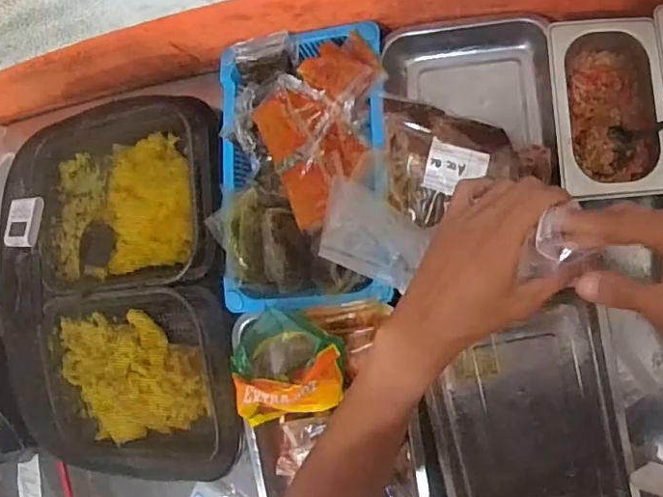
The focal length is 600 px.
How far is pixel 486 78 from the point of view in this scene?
64.6 centimetres

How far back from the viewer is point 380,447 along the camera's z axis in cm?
39.3

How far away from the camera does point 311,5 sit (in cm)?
59.8

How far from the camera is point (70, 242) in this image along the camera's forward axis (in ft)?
2.64

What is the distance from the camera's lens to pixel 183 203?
0.72 meters

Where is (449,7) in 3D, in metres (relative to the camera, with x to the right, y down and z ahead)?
(0.116, -0.261, 0.600)

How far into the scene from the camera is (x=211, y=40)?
673mm

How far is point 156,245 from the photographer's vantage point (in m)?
0.73

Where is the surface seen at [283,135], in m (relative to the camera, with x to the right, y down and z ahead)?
(-0.058, -0.124, 0.671)

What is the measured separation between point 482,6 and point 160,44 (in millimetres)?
393

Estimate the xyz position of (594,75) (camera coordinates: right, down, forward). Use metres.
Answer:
(0.261, -0.178, 0.544)

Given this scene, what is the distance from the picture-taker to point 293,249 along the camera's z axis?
0.66 metres

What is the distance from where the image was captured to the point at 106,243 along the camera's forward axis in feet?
2.42

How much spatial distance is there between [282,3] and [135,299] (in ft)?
1.34
